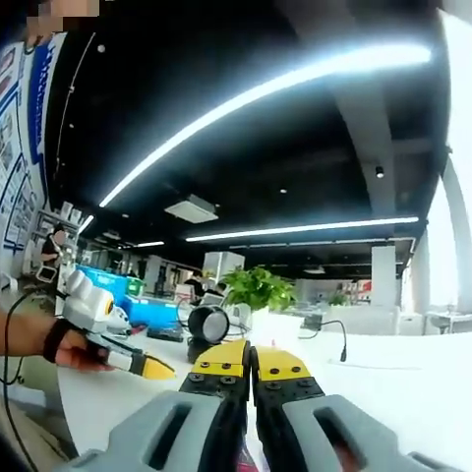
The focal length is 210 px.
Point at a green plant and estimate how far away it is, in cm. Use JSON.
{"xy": [259, 289], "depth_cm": 94.3}
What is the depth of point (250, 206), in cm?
411.2
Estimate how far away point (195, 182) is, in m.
3.536
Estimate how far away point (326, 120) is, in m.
2.034
